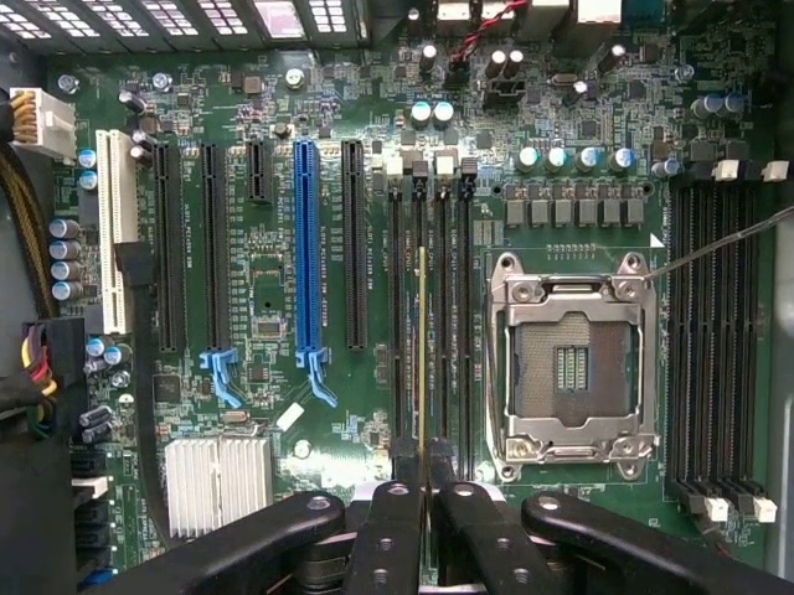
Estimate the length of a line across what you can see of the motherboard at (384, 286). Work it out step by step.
Actual span ≈ 31.6 cm
Endpoints: (58, 289), (770, 283)
Apparent span = √((770 − 58)² + (289 − 283)²) = 712 px
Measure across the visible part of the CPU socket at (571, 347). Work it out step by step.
Actual span ≈ 8.3 cm
Endpoints: (571, 275), (571, 462)
Apparent span = 462 − 275 = 187 px
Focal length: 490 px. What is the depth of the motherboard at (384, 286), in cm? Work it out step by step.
Distance from the camera = focal length × actual span / apparent span = 490 × 31.6 / 712 = 21.7 cm
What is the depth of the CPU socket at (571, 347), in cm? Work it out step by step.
Distance from the camera = focal length × actual span / apparent span = 490 × 8.3 / 187 = 21.7 cm
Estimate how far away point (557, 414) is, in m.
0.217
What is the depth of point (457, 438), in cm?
21.9
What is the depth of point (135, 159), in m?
0.207
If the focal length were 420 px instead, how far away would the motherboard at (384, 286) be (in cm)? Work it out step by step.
Distance from the camera = focal length × actual span / apparent span = 420 × 31.6 / 712 = 18.6 cm
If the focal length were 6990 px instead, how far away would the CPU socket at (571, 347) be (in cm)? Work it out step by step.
Distance from the camera = focal length × actual span / apparent span = 6990 × 8.3 / 187 = 310.3 cm
